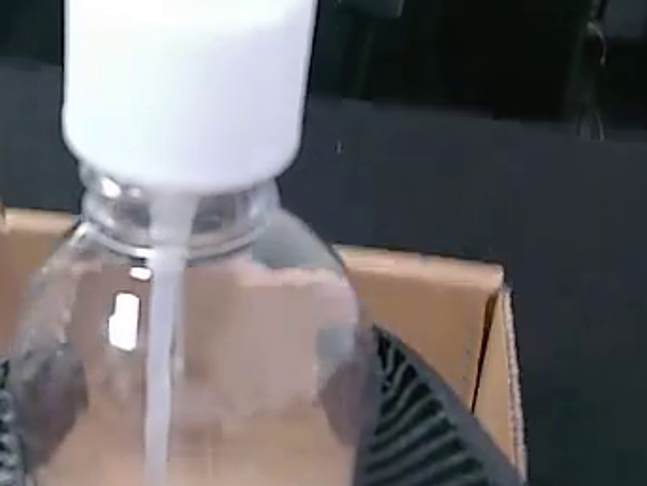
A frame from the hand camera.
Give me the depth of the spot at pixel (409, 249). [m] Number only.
0.265

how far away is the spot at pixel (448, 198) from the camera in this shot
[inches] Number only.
11.1

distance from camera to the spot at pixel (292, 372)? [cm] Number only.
10.3

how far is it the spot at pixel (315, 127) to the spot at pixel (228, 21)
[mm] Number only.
234

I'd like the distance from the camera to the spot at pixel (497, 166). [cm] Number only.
29.6

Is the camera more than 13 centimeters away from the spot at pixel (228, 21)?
No.

